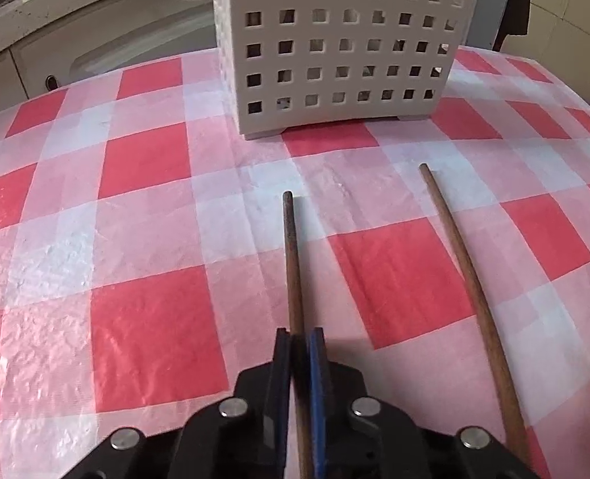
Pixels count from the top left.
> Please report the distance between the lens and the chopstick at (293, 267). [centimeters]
15.0
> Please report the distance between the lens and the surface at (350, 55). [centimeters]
17.6
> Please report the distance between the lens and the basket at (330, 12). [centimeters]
15.1
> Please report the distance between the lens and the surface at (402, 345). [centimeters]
13.3
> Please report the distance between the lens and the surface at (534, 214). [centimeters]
18.4
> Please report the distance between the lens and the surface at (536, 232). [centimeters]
17.5
